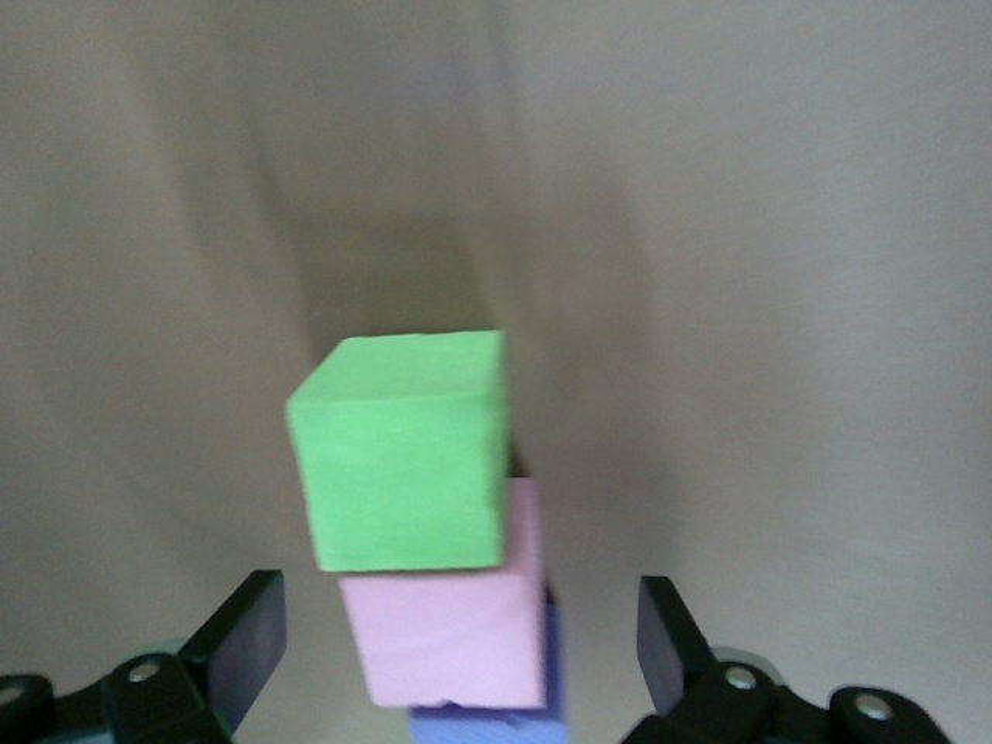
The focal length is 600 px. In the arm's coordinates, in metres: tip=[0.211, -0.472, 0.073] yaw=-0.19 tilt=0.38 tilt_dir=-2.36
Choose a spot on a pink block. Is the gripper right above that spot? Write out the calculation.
Pink block: at (442, 636)
Where the gripper would land: (483, 552)
Error right in the picture ≈ -0.015 m
Error up in the picture ≈ -0.038 m
Picture right, in the arm's axes = (cos(yaw), sin(yaw)) = (cos(-0.19), sin(-0.19)) = (0.982, -0.189)
Picture up, in the arm's axes = (-sin(yaw), cos(yaw)) = (0.189, 0.982)
Move = error right × picture right + error up × picture up = -0.015 × (0.982, -0.189) + (-0.038) × (0.189, 0.982) = (-0.022, -0.034) m
Target = tip + move = (0.211, -0.472) + (-0.022, -0.034) = (0.189, -0.506) m
Length of the move = √((-0.022)² + (-0.034)²) = 0.040 m
Lined up (within 0.02 m)? 0.040 ≥ 0.02, so no
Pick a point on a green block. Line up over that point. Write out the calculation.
Green block: at (397, 419)
Where the gripper would land: (483, 552)
Error right in the picture ≈ -0.023 m
Error up in the picture ≈ 0.044 m
Picture right, in the arm's axes = (cos(yaw), sin(yaw)) = (cos(-0.19), sin(-0.19)) = (0.982, -0.189)
Picture up, in the arm's axes = (-sin(yaw), cos(yaw)) = (0.189, 0.982)
Move = error right × picture right + error up × picture up = -0.023 × (0.982, -0.189) + 0.044 × (0.189, 0.982) = (-0.014, 0.048) m
Target = tip + move = (0.211, -0.472) + (-0.014, 0.048) = (0.197, -0.424) m
Length of the move = √((-0.014)² + 0.048²) = 0.050 m
Lined up before the move (within 0.02 m)? 0.050 ≥ 0.02, so no
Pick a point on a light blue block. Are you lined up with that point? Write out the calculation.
Light blue block: at (515, 721)
Where the gripper would land: (483, 552)
Error right in the picture ≈ 0.009 m
Error up in the picture ≈ -0.078 m
Picture right, in the arm's axes = (cos(yaw), sin(yaw)) = (cos(-0.19), sin(-0.19)) = (0.982, -0.189)
Picture up, in the arm's axes = (-sin(yaw), cos(yaw)) = (0.189, 0.982)
Move = error right × picture right + error up × picture up = 0.009 × (0.982, -0.189) + (-0.078) × (0.189, 0.982) = (-0.006, -0.078) m
Target = tip + move = (0.211, -0.472) + (-0.006, -0.078) = (0.205, -0.550) m
Length of the move = √((-0.006)² + (-0.078)²) = 0.078 m
Lined up (within 0.02 m)? 0.078 ≥ 0.02, so no
